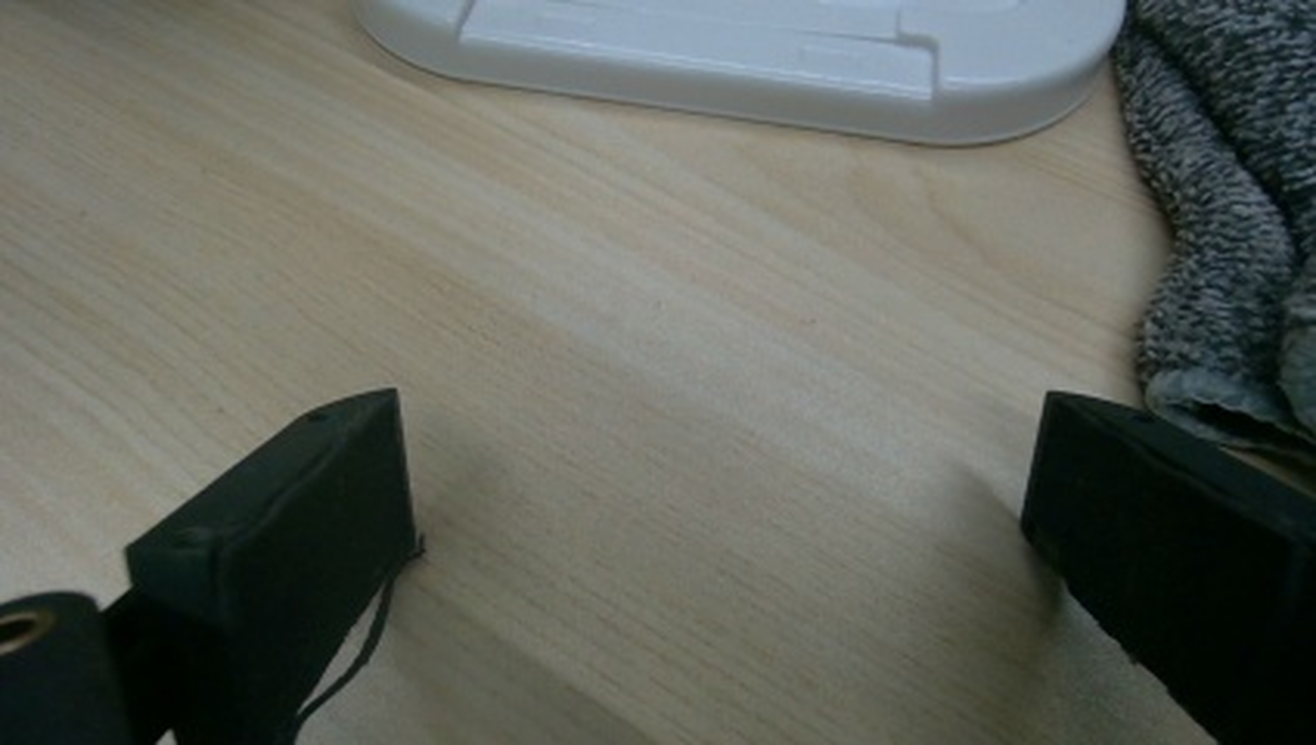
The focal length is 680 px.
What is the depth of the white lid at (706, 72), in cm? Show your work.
Real span ≈ 13.2 cm
Endpoints: (436, 72), (1094, 72)
Span in pixels = 1094 − 436 = 658 px
Distance = focal length × real span ÷ span in pixels = 680 × 13.2 ÷ 658 = 13.6 cm
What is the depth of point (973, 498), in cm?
10.2
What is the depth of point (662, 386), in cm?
11.1
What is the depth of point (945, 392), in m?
0.110
